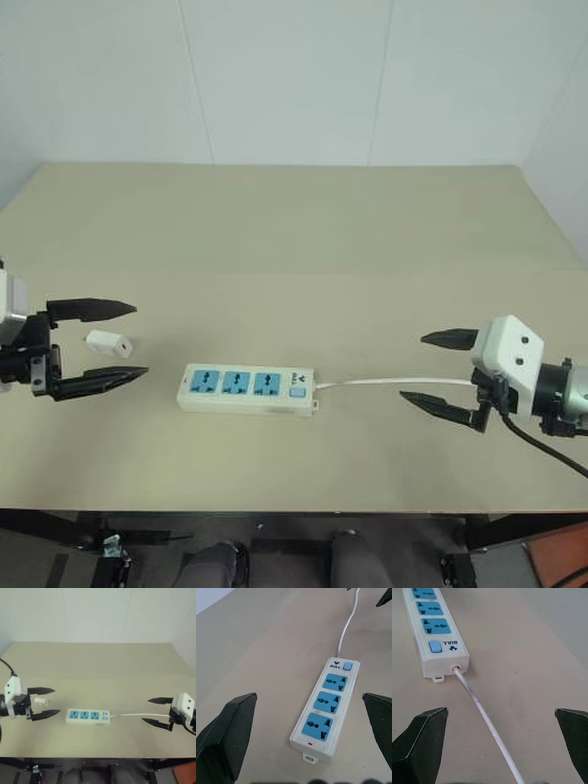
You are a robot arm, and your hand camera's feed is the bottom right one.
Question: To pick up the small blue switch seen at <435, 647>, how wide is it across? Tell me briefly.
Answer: I'd estimate 1.3 cm.

